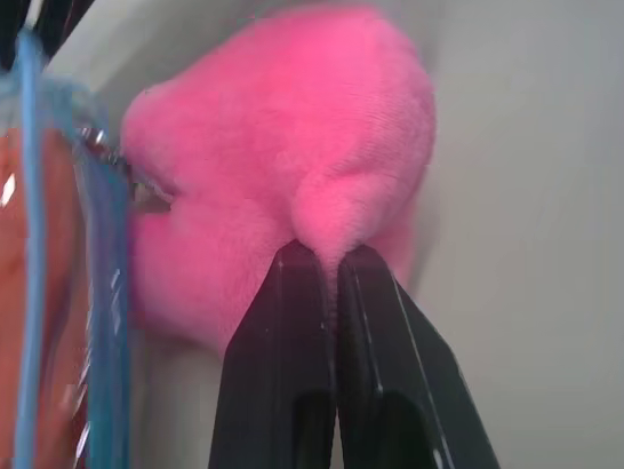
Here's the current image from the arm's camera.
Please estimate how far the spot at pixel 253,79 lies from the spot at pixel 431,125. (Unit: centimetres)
Somewhere around 4.3 cm.

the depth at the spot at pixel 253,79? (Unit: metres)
Somewhere near 0.105 m.

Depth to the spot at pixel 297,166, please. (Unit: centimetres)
Looks like 9.1 cm.

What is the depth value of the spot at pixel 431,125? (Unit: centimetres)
Depth: 10.2 cm.

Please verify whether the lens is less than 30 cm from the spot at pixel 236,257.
yep

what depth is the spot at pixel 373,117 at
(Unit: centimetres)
Depth: 8.7 cm.

